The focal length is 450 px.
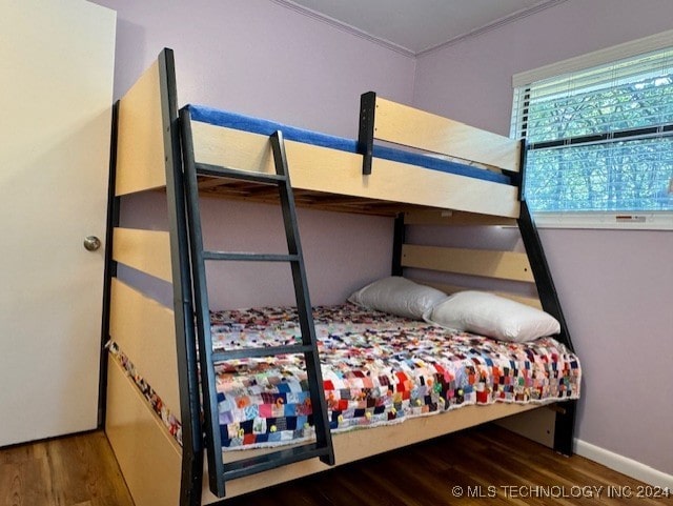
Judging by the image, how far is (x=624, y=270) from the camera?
7.14 ft

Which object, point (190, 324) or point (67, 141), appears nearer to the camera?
point (190, 324)

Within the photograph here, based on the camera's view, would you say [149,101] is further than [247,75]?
No

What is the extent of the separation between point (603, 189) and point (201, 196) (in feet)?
6.98

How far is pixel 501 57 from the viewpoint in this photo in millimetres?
2822

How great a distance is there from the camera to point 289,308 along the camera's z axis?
2.73 m

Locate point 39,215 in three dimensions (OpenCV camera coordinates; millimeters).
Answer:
(-1358, -173, 2055)

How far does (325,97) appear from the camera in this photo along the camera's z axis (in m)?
2.98

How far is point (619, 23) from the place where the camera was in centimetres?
225

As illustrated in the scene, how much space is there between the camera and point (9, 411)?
202 centimetres

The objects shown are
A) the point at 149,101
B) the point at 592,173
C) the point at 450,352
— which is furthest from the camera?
the point at 592,173

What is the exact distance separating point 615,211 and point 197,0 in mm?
2465

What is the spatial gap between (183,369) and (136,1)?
2059 mm

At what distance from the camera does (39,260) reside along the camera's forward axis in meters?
2.06

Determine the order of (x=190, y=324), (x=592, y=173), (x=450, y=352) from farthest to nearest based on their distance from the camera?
1. (x=592, y=173)
2. (x=450, y=352)
3. (x=190, y=324)

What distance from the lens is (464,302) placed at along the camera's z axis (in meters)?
2.38

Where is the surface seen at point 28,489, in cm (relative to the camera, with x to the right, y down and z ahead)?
(-116, 89, 169)

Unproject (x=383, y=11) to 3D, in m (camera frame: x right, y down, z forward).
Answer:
(0.29, -1.50, 2.78)

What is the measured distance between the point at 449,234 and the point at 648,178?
3.89 ft

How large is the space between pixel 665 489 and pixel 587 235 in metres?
1.20

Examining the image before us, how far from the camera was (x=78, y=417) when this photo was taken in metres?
2.16

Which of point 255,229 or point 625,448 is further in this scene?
point 255,229

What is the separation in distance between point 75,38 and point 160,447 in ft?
6.10
